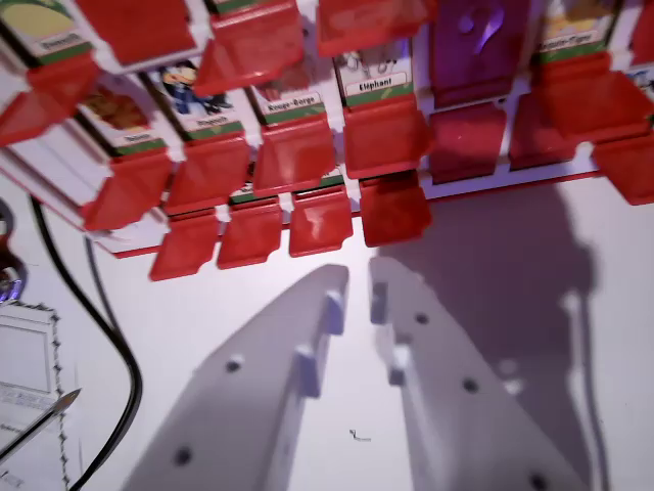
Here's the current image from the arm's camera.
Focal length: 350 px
the Elephant card seen at 375,82 observed depth (cm) = 12
the spot at pixel 147,433 observed depth (cm) = 21
the worktop seen at 492,339 observed depth (cm) = 18
the spot at pixel 329,30 observed depth (cm) = 8
the spot at pixel 626,467 observed depth (cm) = 18
the spot at pixel 96,362 observed depth (cm) = 21
range to the spot at pixel 483,275 (cm) = 17
